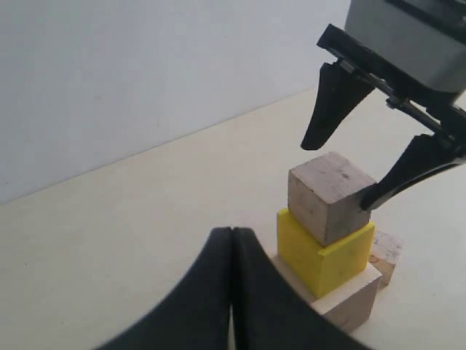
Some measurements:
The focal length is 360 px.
Planning a pinch grasp on the wooden cube at pixel (328, 187): how wide is it? -> roughly 0.071 m
Say how far the yellow cube at pixel (324, 267) is from the wooden cube at pixel (328, 187). -> roughly 0.072 m
